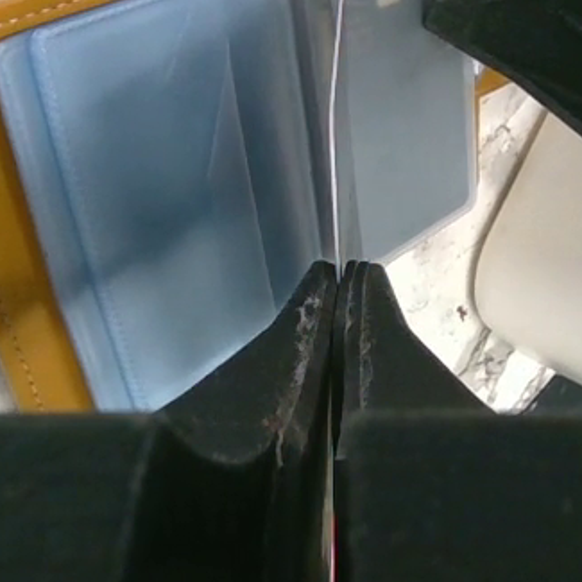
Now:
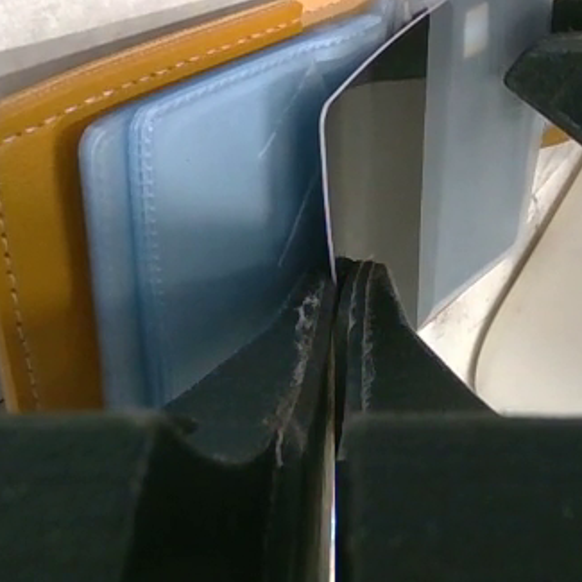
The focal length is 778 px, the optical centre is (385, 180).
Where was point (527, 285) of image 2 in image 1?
[512, 210]
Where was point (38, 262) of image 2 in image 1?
out of view
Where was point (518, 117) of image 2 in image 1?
[449, 61]
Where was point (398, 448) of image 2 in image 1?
on the gripper
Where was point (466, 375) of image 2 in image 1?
[467, 298]
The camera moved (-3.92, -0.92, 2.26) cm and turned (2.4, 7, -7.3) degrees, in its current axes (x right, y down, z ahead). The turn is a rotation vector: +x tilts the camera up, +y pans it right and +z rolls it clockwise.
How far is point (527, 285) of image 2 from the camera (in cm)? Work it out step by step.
Same point in image 1: (512, 210)
Lens distortion: small
Corrected for the turn = (512, 210) rotated by (-2.4, -7, 7.3) degrees = (409, 252)
Disparity in x = 409 − 527 = -118 px
Pixels from centre = 409 − 385 = 24 px
Depth = (focal length × move right − pixels from centre × move ahead) / disparity = (778 × (-3.92) − 24 × 2.26) / (-118) = (-3049.76 − 54.24) / (-118) = -3104 / (-118) = 26.3 cm
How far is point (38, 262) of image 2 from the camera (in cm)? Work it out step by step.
Same point in image 1: out of view, so can't triangulate
Depth by eye ≈ 9.8 cm
